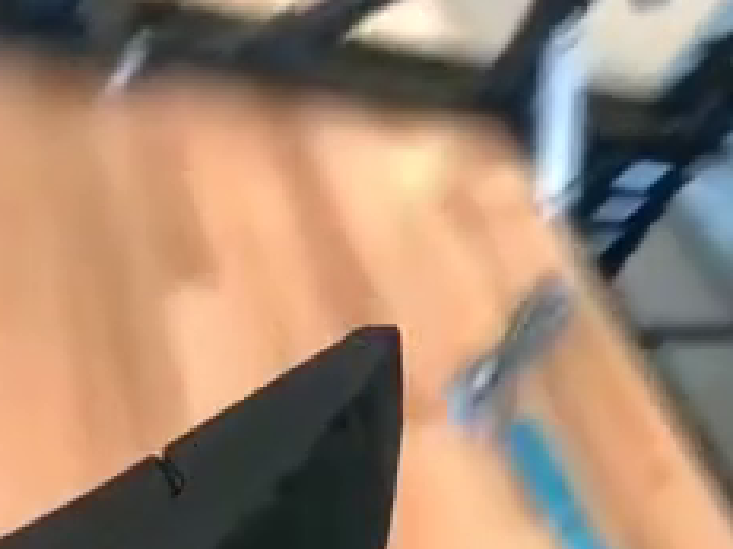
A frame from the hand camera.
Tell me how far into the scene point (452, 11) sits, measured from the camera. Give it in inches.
37.0 inches

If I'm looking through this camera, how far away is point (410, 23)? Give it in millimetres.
908 millimetres

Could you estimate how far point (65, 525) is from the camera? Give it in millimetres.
71 millimetres

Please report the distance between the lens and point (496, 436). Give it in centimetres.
59.5 centimetres

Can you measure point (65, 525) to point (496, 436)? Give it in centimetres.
53.8 centimetres

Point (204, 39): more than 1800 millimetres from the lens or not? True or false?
False

